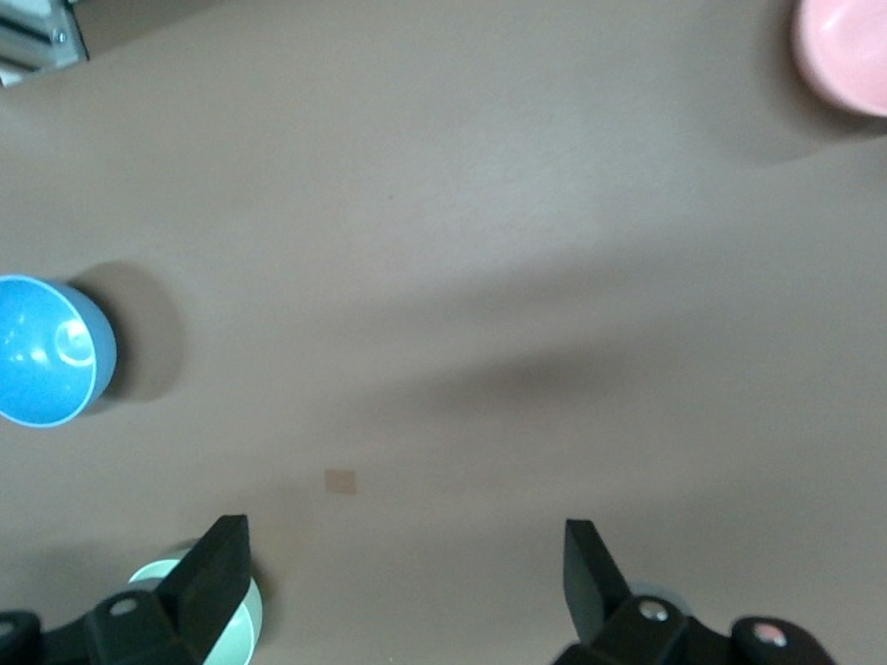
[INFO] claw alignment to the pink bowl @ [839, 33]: 28 centimeters right, 24 centimeters up.
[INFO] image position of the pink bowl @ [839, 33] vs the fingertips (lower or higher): Higher.
